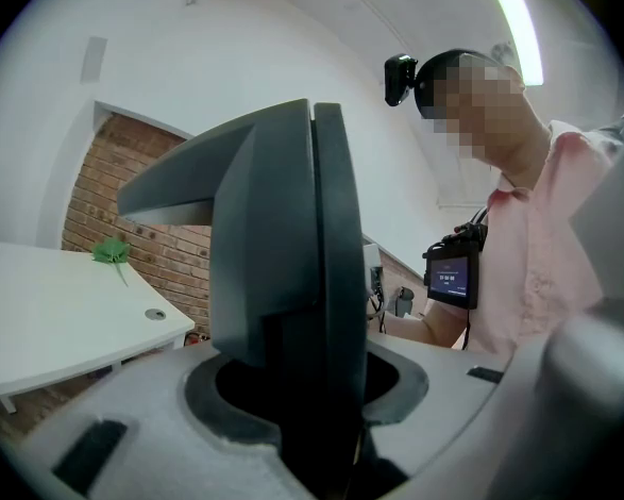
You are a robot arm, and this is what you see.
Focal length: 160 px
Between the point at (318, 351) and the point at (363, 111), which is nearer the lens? The point at (318, 351)
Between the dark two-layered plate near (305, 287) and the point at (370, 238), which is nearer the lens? The dark two-layered plate near (305, 287)
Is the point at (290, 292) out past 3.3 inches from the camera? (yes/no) No
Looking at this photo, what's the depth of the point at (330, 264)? 2.5 inches
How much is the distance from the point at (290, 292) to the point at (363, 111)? 69.3 inches
